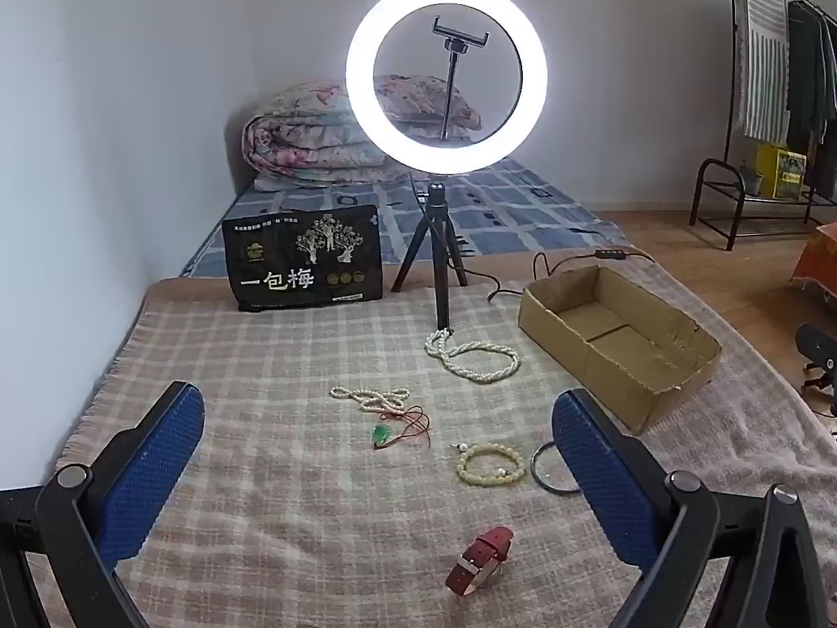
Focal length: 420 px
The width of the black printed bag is 14.4 cm.
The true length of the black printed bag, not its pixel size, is 23.3 cm.
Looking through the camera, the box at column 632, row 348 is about 49.5 cm away.
